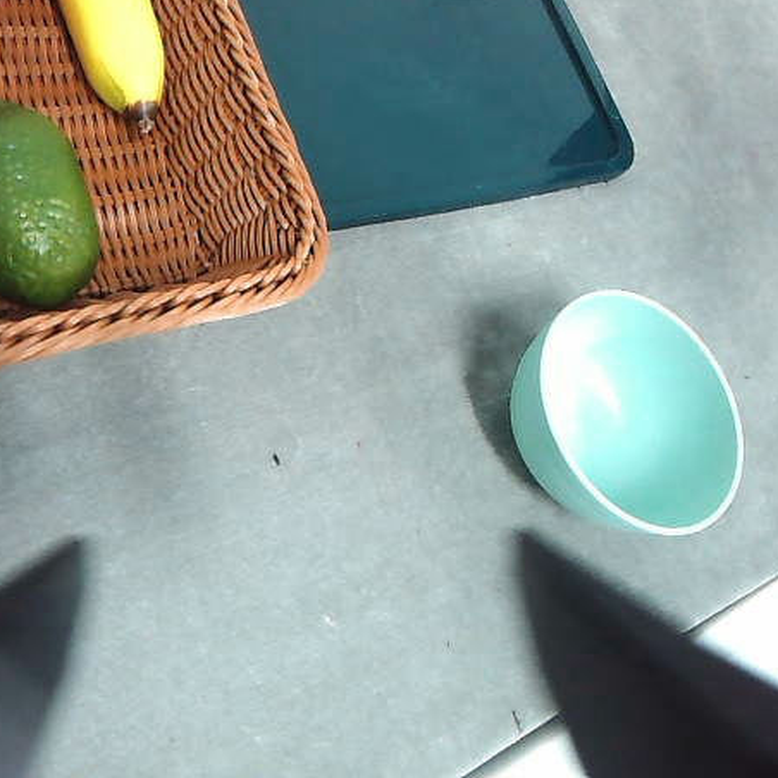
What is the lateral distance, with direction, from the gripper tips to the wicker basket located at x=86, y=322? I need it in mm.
77 millimeters left.
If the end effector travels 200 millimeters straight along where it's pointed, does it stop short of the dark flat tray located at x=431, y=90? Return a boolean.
True
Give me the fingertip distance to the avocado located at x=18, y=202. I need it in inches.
8.0 inches.
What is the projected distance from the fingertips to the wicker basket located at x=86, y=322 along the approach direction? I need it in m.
0.157 meters.
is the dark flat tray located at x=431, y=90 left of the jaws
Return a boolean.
False
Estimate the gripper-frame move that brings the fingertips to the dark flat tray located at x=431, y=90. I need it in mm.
74 millimeters right, 62 millimeters up, 388 millimeters forward.
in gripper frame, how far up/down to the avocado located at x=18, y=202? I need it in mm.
28 millimeters up.
